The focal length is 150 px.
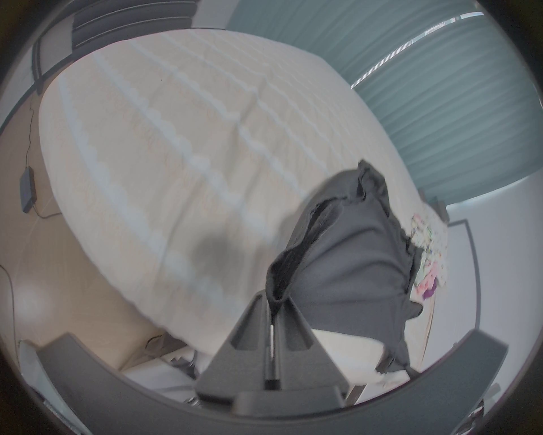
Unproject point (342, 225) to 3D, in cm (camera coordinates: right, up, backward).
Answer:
(10.4, -1.2, -20.0)

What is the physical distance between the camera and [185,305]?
3.87 inches

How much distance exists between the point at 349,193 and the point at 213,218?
0.215 m

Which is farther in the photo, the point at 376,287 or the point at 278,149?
the point at 376,287

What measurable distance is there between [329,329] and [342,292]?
53mm

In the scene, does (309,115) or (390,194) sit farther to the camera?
(390,194)

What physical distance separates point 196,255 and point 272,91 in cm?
29.8

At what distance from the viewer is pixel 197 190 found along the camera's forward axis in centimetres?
12.4

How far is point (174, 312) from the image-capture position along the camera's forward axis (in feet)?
0.303

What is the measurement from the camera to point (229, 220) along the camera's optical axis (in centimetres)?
13.3

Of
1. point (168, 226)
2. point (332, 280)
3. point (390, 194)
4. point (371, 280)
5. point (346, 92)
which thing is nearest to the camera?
point (168, 226)

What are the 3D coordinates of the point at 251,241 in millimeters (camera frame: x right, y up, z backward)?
(-19, -23, -139)

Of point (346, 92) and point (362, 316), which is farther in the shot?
point (346, 92)

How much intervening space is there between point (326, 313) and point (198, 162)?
225mm

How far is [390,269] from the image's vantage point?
263 mm

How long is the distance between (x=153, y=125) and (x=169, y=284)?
0.156 m

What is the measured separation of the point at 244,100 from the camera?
0.595 ft

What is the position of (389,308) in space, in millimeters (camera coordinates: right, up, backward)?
(257, -198, -233)

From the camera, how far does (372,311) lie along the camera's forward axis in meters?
0.202

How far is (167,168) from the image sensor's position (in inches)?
4.46

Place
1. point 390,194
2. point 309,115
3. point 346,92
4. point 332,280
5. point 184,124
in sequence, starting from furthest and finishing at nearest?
point 346,92, point 390,194, point 309,115, point 332,280, point 184,124

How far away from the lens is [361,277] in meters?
0.202

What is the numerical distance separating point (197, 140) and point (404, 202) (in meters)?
0.772
